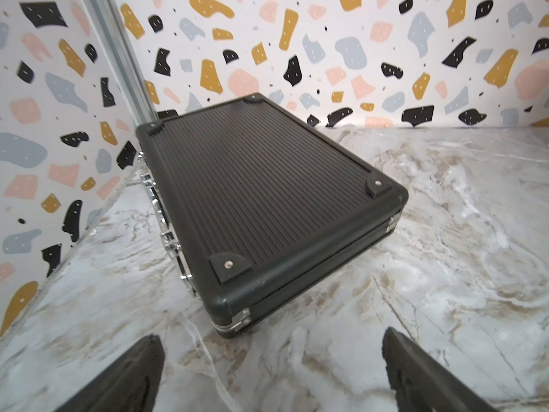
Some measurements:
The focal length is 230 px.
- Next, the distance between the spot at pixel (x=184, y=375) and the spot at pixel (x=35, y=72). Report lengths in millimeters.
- Approx. 378 millimetres.
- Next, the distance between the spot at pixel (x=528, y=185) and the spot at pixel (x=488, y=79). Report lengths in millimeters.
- Approx. 198 millimetres.
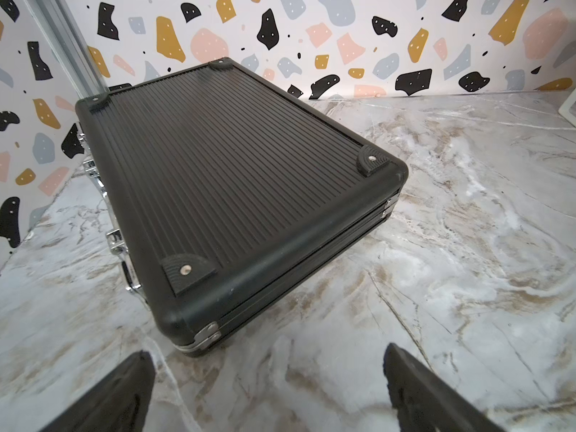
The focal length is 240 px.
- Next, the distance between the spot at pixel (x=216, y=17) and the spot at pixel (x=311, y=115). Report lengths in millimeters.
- Approx. 238 millimetres.
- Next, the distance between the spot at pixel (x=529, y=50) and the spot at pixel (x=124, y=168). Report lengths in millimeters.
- Approx. 580 millimetres.
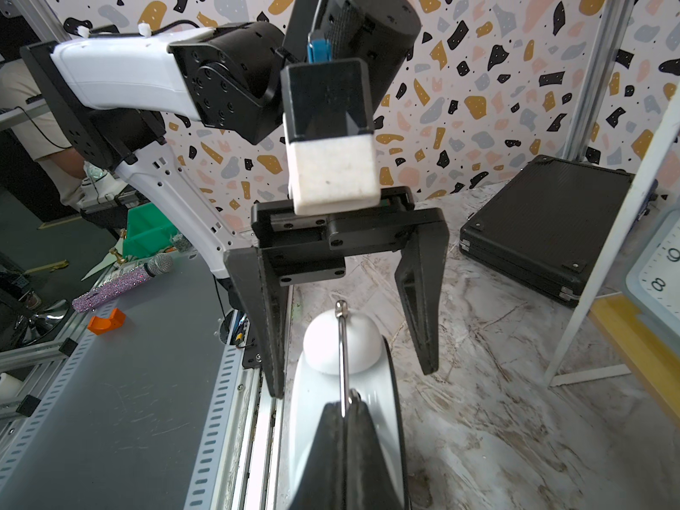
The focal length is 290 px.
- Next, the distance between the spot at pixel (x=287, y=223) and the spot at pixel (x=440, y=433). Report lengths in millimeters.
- Approx. 351 millimetres.
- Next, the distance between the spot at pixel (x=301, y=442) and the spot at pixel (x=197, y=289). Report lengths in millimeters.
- Approx. 686 millimetres.
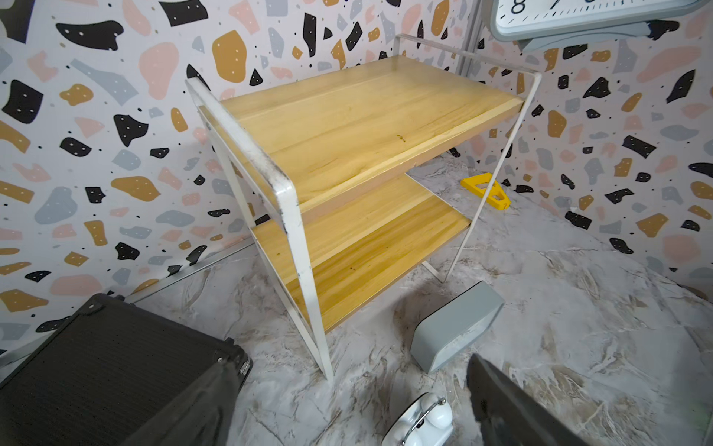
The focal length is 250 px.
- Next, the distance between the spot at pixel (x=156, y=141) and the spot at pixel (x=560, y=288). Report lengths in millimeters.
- Approx. 772 millimetres.
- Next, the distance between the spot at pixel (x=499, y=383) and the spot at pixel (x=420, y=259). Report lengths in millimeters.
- Approx. 275 millimetres.
